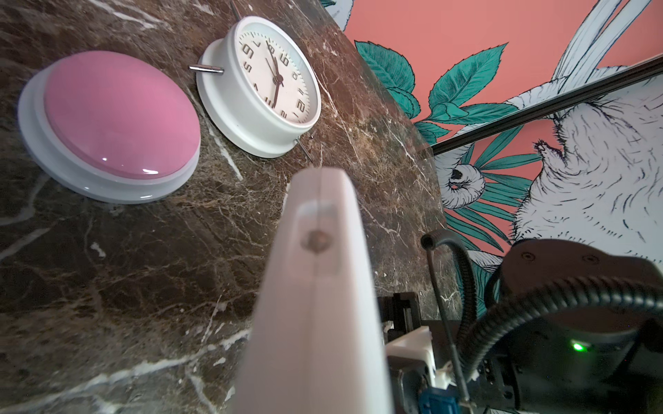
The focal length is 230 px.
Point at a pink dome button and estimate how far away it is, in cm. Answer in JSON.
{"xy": [121, 114], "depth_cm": 13.0}
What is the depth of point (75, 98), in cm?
11.7
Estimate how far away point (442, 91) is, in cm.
68.9
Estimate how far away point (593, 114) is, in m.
0.66
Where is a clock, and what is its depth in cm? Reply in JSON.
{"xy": [261, 95], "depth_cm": 20.1}
